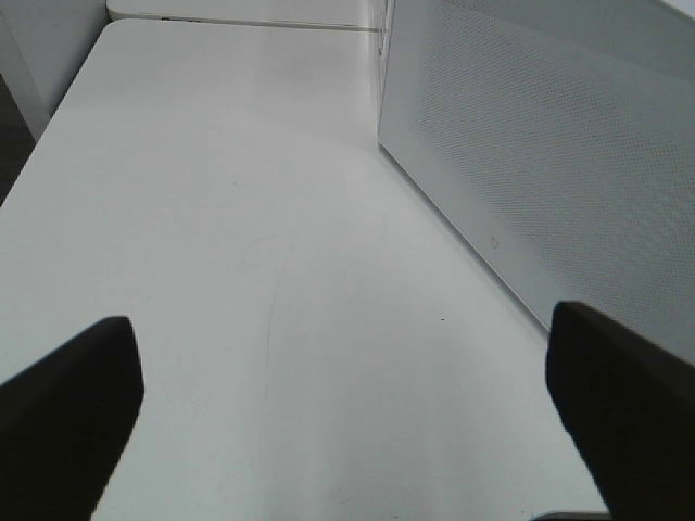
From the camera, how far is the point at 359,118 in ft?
1.912

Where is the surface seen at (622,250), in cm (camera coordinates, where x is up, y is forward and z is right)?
(-0.8, 31.9, 16.4)

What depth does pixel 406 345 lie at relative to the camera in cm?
40.6

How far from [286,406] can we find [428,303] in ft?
0.456

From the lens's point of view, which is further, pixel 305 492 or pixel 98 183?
pixel 98 183

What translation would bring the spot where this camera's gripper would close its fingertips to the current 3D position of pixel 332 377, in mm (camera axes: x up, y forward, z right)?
(-70, 266, -9)

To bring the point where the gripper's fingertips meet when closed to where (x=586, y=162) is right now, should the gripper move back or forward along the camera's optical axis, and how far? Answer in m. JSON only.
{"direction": "forward", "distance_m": 0.200}

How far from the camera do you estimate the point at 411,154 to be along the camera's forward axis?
1.634 feet

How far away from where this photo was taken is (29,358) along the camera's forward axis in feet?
1.262

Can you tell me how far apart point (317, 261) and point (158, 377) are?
6.03 inches

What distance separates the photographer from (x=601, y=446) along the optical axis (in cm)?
10.4

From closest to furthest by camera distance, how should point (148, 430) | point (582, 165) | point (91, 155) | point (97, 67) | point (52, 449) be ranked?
point (52, 449)
point (582, 165)
point (148, 430)
point (91, 155)
point (97, 67)

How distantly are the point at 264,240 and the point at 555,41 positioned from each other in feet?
0.894

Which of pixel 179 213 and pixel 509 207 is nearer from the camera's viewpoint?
pixel 509 207

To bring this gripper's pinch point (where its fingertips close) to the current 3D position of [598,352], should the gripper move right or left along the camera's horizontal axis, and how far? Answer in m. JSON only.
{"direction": "right", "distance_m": 0.048}

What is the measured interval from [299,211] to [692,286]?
1.012ft

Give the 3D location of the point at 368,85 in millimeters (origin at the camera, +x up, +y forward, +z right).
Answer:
(176, 624, 27)

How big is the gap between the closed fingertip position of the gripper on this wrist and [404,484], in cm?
25.7

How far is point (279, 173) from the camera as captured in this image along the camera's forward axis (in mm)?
522

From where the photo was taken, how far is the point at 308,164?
1.745 ft

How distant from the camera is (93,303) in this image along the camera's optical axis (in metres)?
0.417

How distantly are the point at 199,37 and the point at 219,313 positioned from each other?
0.410 metres

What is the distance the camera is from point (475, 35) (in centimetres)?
36.6

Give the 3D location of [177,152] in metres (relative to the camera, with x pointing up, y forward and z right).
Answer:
(0.084, 0.535, -0.167)

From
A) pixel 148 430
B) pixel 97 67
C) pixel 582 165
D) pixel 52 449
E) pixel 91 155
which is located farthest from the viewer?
pixel 97 67

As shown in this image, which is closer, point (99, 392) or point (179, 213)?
point (99, 392)

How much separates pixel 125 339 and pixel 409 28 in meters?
0.381
